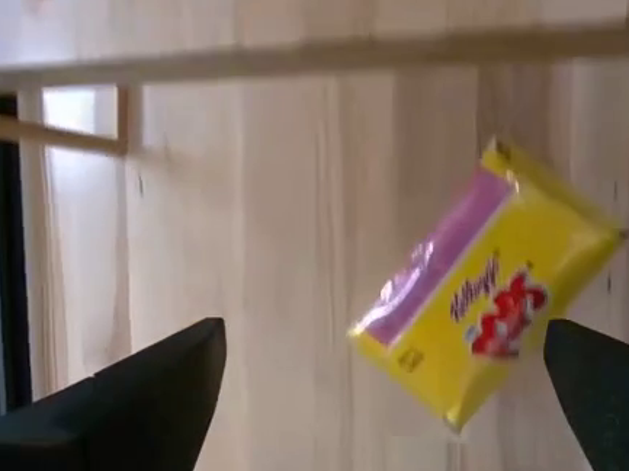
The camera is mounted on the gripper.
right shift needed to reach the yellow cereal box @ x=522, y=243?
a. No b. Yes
b. Yes
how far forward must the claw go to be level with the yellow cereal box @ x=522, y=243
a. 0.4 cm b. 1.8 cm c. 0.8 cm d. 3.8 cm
b. 1.8 cm
